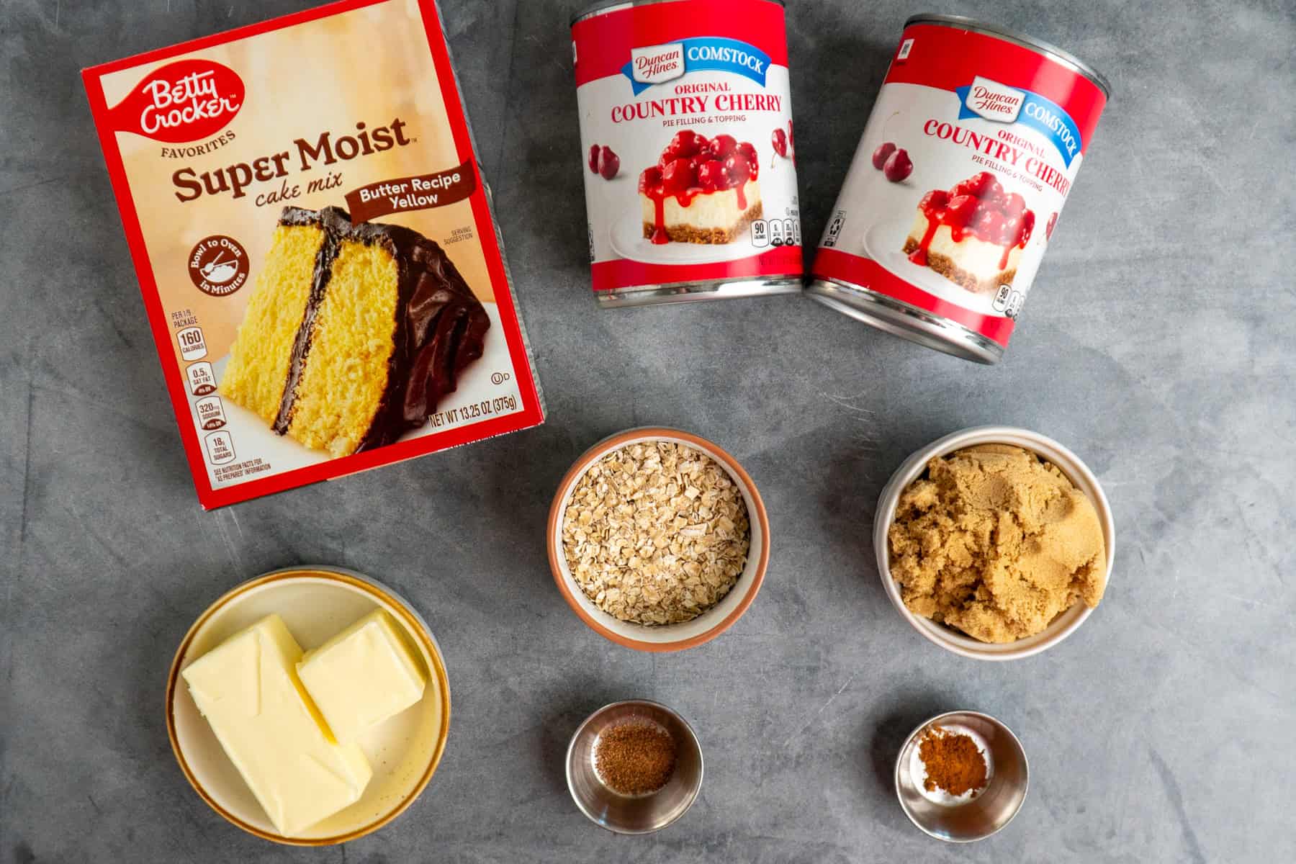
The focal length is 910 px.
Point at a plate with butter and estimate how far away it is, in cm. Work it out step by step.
Pixel: (309, 705)
Endpoints: (168, 728), (448, 684)
Apparent size = sqrt((448 - 168)**2 + (728 - 684)**2) = 283 px
Actual size ~ 11.7 cm
Distance = focal length * actual size / apparent size = 910 * 11.7 / 283 = 37.6 cm
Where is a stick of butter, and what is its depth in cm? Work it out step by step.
Pixel: (276, 727)
Endpoints: (225, 641), (328, 815)
Apparent size = sqrt((328 - 225)**2 + (815 - 641)**2) = 202 px
Actual size ~ 8.2 cm
Distance = focal length * actual size / apparent size = 910 * 8.2 / 202 = 36.9 cm
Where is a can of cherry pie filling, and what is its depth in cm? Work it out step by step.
Pixel: (957, 184)
Endpoints: (894, 332), (1019, 34)
Apparent size = sqrt((1019 - 894)**2 + (332 - 34)**2) = 323 px
Actual size ~ 11.7 cm
Distance = focal length * actual size / apparent size = 910 * 11.7 / 323 = 33.0 cm
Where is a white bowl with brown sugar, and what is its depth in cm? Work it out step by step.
Pixel: (965, 546)
Endpoints: (879, 559), (1114, 533)
Apparent size = sqrt((1114 - 879)**2 + (559 - 533)**2) = 236 px
Actual size ~ 9.4 cm
Distance = focal length * actual size / apparent size = 910 * 9.4 / 236 = 36.2 cm
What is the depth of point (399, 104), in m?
0.351
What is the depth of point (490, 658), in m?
0.410
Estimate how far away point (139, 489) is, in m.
0.404
